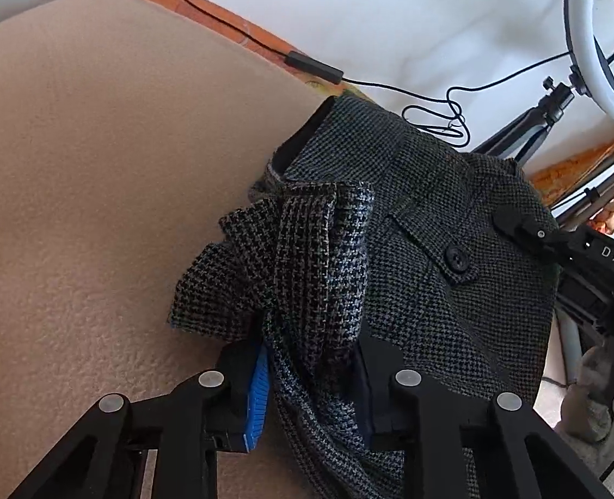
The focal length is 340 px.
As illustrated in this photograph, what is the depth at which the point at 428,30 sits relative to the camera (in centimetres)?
32.6

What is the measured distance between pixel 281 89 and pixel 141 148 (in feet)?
0.542

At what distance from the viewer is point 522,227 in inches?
6.95

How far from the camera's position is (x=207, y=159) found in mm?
199

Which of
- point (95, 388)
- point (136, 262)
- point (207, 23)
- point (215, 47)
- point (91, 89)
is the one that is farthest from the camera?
point (207, 23)

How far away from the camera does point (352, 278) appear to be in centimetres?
10.2

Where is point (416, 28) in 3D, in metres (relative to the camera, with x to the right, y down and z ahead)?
(0.134, -0.267, 0.328)

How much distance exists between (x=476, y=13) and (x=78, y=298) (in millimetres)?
464

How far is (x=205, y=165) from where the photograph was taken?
0.642 ft

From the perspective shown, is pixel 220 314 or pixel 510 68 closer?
pixel 220 314

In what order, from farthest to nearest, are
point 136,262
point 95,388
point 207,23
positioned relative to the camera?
point 207,23 > point 136,262 > point 95,388

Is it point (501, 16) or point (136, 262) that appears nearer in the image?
point (136, 262)

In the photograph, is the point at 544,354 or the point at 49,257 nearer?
the point at 49,257

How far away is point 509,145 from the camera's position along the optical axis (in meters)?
0.309

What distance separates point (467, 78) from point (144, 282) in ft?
1.403

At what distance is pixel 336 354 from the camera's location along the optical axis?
9.9 centimetres

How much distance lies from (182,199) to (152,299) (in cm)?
6.1

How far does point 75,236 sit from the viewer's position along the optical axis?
130mm

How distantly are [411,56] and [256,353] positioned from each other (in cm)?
40.7

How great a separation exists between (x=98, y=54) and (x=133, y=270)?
184 mm

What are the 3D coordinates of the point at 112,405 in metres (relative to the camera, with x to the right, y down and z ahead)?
(-0.048, 0.039, 0.066)

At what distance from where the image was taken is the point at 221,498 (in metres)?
0.109

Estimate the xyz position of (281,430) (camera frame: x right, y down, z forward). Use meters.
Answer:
(-0.012, 0.084, 0.140)
